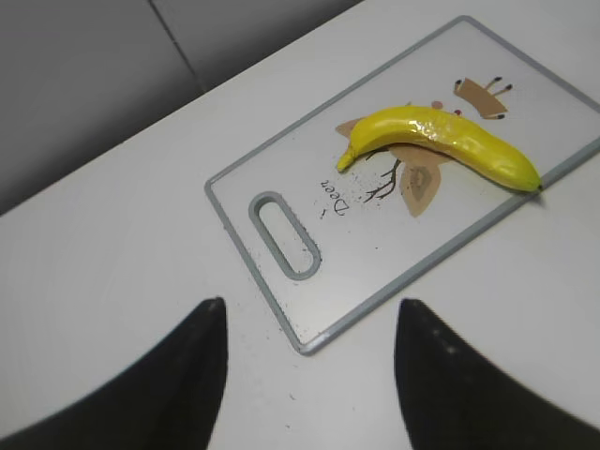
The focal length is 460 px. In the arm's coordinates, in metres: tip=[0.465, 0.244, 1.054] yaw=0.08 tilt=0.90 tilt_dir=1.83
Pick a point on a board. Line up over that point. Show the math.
Board: at (375, 252)
Spot straight below the gripper: (384, 430)
Error right in the picture ≈ 0.004 m
Error up in the picture ≈ 0.146 m
Picture right, in the arm's axes = (cos(yaw), sin(yaw)) = (cos(0.08), sin(0.08)) = (0.997, 0.080)
Picture up, in the arm's axes = (-sin(yaw), cos(yaw)) = (-0.080, 0.997)
Move = error right × picture right + error up × picture up = 0.004 × (0.997, 0.080) + 0.146 × (-0.080, 0.997) = (-0.008, 0.146) m
New position = tip + move = (0.465, 0.244) + (-0.008, 0.146) = (0.457, 0.390) m
Distance to move = √((-0.008)² + 0.146²) = 0.146 m
Lined up to begin with (within 0.02 m)? 0.146 ≥ 0.02, so no
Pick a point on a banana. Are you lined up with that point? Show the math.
Banana: at (450, 142)
Spot straight below the gripper: (384, 430)
Error right in the picture ≈ 0.081 m
Error up in the picture ≈ 0.236 m
Picture right, in the arm's axes = (cos(yaw), sin(yaw)) = (cos(0.08), sin(0.08)) = (0.997, 0.080)
Picture up, in the arm's axes = (-sin(yaw), cos(yaw)) = (-0.080, 0.997)
Move = error right × picture right + error up × picture up = 0.081 × (0.997, 0.080) + 0.236 × (-0.080, 0.997) = (0.062, 0.242) m
New position = tip + move = (0.465, 0.244) + (0.062, 0.242) = (0.527, 0.486) m
Distance to move = √(0.062² + 0.242²) = 0.250 m
Lined up (within 0.02 m)? 0.250 ≥ 0.02, so no
